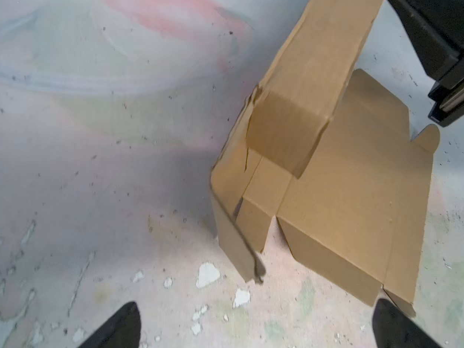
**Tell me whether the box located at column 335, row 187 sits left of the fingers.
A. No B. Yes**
A

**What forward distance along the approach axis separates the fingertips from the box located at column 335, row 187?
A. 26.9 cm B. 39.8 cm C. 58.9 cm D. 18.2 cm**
D

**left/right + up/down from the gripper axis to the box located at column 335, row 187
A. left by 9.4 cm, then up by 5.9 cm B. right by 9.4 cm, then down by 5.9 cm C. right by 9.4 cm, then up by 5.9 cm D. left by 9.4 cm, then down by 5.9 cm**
B

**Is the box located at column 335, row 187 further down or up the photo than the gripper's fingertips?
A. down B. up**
B

